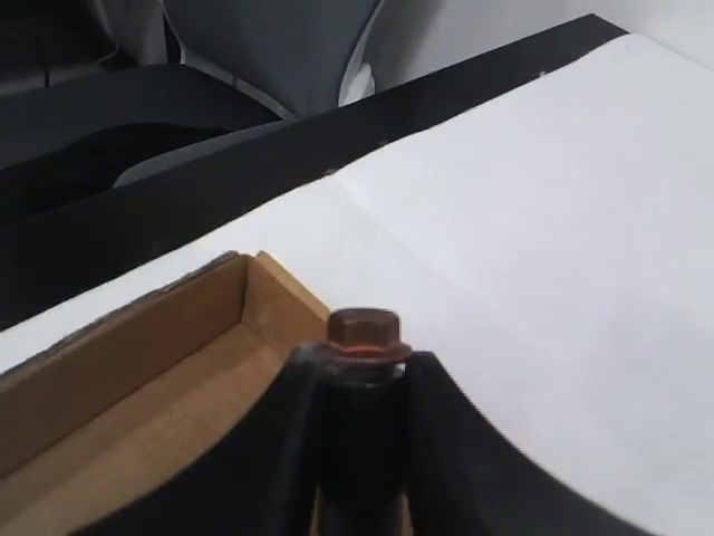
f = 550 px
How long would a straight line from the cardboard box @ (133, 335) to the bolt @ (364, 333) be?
About 124 millimetres
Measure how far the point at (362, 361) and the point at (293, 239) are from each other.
About 179 millimetres
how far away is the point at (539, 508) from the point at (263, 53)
About 715 millimetres
